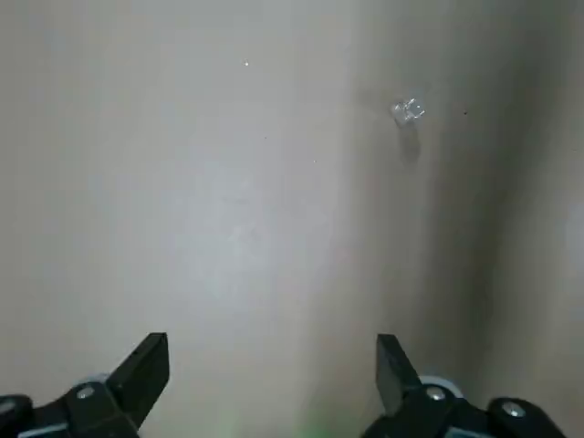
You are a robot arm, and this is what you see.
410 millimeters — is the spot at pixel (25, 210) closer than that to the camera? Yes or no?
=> No
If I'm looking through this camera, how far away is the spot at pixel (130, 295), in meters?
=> ~0.617 meters
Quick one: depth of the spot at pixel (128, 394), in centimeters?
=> ~10.9 centimeters
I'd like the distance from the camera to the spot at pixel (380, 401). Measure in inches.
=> ~25.3 inches
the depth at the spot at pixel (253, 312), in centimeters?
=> ~61.3 centimeters
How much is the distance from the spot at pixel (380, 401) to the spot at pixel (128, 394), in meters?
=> ~0.634 meters
